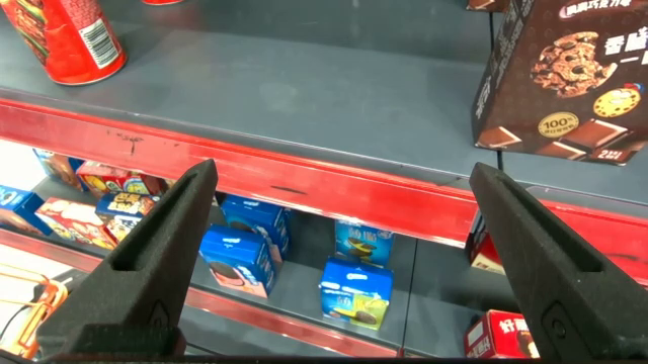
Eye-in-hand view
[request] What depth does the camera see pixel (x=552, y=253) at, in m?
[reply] It's 0.079 m away.
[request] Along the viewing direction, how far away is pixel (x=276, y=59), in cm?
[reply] Roughly 31.1 cm from the viewpoint.
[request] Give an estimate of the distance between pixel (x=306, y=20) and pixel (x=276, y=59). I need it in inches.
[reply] It's about 3.3 in.
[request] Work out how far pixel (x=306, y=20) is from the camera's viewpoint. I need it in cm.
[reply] Around 36.2 cm.
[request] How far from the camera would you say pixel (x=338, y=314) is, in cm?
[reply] Estimated at 51.4 cm.
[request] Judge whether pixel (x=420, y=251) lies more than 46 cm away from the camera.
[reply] Yes.
